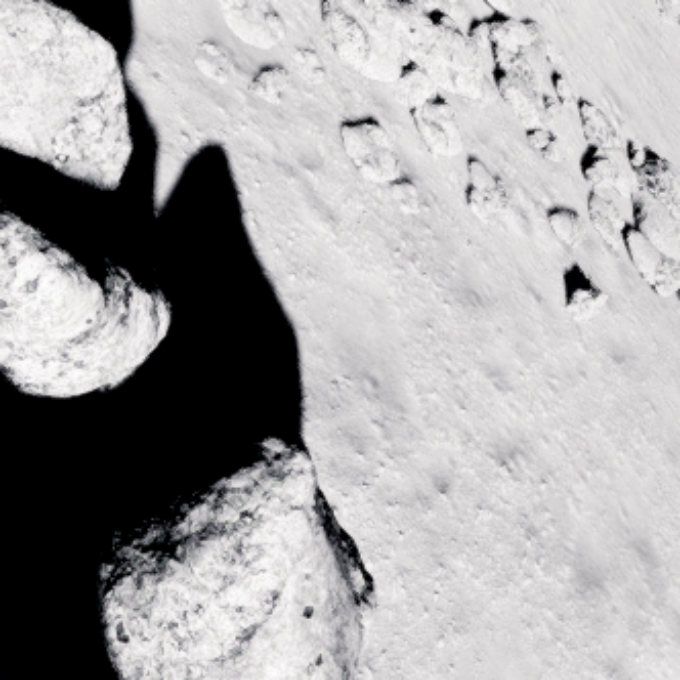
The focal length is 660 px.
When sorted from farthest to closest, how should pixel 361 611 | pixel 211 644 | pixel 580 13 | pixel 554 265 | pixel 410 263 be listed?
pixel 580 13 → pixel 554 265 → pixel 410 263 → pixel 361 611 → pixel 211 644

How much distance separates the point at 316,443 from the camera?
22.1ft

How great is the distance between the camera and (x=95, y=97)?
12.3 feet

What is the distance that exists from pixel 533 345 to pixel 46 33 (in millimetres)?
8360

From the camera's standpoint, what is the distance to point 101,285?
340 cm

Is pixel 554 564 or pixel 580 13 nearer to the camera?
pixel 554 564

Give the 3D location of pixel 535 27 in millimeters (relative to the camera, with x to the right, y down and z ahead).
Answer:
(4014, -6483, 13460)

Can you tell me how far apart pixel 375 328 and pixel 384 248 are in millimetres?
1193

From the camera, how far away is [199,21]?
24.5ft

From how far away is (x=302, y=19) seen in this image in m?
8.80

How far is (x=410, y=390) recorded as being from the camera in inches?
316

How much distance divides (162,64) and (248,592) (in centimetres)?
573

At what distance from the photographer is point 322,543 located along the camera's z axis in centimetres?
377

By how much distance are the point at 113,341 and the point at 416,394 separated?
16.3 feet

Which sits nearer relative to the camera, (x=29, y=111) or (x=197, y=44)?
(x=29, y=111)

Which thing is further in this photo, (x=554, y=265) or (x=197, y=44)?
(x=554, y=265)

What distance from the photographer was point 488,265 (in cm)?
1005

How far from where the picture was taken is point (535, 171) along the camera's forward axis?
39.4ft

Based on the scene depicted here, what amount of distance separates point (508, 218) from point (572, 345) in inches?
91.9

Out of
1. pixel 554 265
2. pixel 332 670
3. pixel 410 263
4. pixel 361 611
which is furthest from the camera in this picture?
pixel 554 265

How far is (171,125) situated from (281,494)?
4.69 m

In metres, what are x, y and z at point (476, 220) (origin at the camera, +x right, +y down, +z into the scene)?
(2.09, -1.88, 10.21)

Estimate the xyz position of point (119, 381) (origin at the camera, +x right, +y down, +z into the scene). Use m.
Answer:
(-1.63, 0.30, 4.76)
